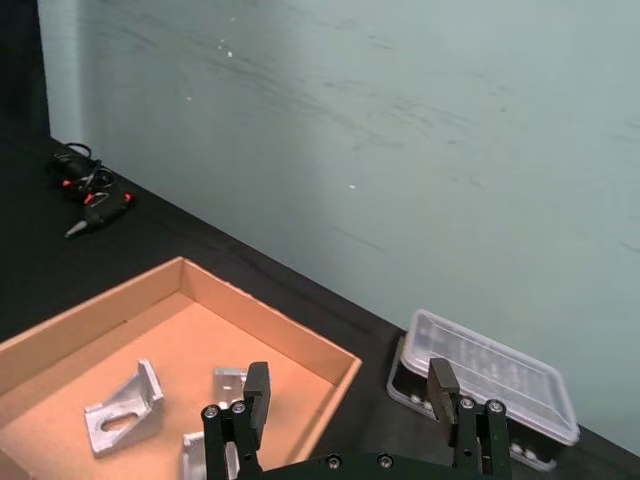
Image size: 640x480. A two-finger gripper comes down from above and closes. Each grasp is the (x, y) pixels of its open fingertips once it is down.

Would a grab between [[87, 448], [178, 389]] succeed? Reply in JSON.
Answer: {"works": true}

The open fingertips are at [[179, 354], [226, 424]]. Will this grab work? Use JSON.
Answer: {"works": false, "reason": "misses"}

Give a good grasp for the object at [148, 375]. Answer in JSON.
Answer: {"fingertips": [[115, 373], [158, 454]]}

